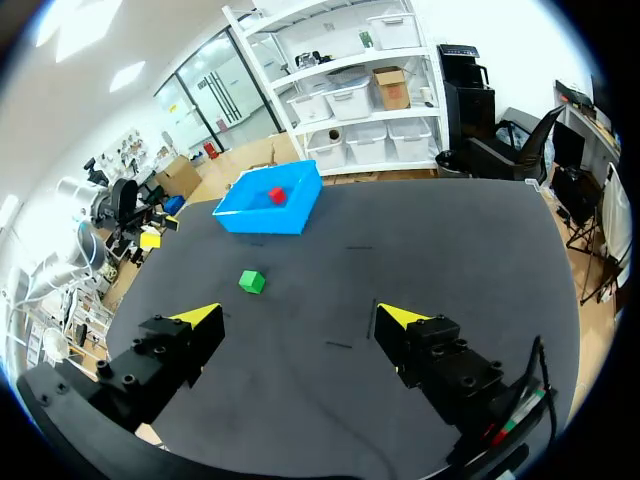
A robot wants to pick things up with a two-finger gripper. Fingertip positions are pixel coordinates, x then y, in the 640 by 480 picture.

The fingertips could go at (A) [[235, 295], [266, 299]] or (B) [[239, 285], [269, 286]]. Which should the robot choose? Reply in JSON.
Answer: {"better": "B", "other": "slips"}

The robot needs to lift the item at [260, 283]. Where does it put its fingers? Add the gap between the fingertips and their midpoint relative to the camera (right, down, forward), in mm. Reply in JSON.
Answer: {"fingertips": [[251, 303], [262, 267]], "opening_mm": 76, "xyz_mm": [-91, 91, 362]}

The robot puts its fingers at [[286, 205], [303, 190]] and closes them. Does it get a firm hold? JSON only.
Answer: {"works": false, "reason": "misses"}

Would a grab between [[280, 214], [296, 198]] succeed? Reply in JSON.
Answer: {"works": false, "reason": "misses"}

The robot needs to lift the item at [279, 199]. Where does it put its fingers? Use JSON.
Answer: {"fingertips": [[270, 205], [289, 193]]}

